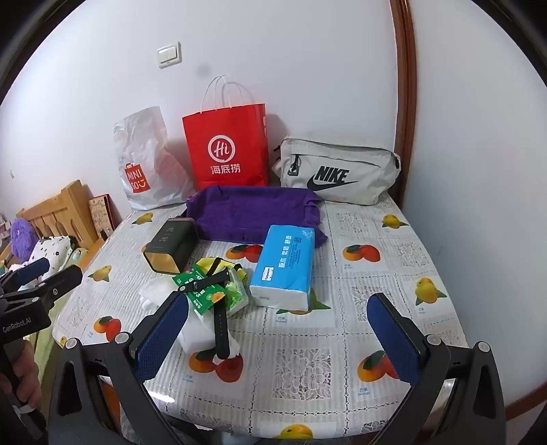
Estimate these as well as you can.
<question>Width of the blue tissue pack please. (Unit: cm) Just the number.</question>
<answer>9.0</answer>
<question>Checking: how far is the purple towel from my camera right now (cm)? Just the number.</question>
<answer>56.1</answer>
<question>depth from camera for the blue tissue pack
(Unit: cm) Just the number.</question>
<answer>32.6</answer>
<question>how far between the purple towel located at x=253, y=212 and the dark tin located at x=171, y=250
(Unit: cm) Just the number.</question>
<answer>25.3</answer>
